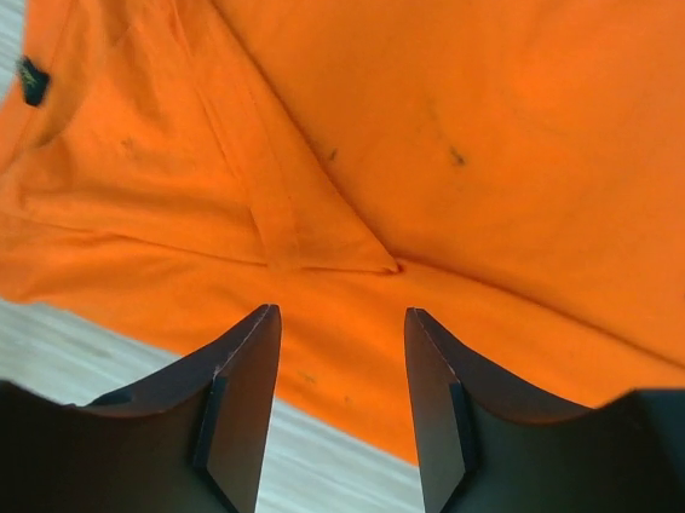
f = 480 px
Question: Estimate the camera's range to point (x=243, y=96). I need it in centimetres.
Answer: 23.3 centimeters

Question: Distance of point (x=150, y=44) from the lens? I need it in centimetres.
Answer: 23.2 centimeters

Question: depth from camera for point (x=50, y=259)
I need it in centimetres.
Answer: 25.1 centimeters

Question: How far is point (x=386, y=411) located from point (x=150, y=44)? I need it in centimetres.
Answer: 23.0 centimeters

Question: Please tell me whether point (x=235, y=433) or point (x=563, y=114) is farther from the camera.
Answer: Point (x=563, y=114)

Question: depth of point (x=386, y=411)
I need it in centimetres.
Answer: 27.0 centimeters

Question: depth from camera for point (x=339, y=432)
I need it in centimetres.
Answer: 28.1 centimeters

